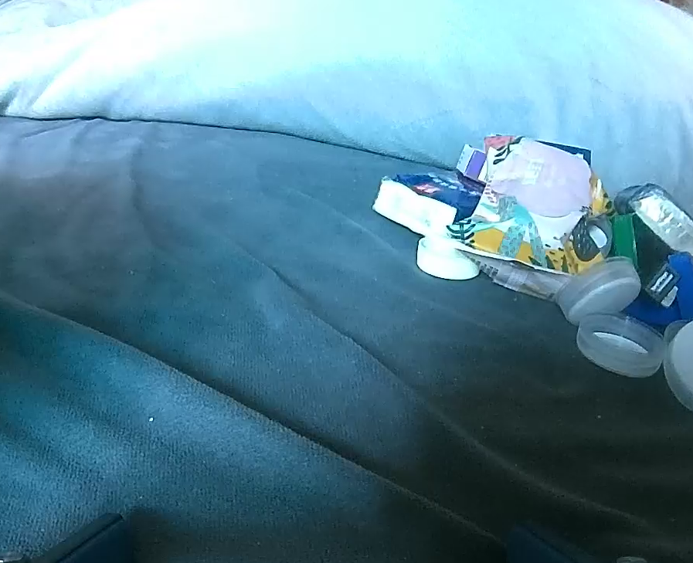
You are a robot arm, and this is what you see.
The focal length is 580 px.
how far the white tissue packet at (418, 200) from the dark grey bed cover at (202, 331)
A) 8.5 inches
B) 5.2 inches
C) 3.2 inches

B)

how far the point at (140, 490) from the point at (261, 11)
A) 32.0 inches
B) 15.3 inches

B)

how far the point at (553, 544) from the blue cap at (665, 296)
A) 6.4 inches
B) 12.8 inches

A)

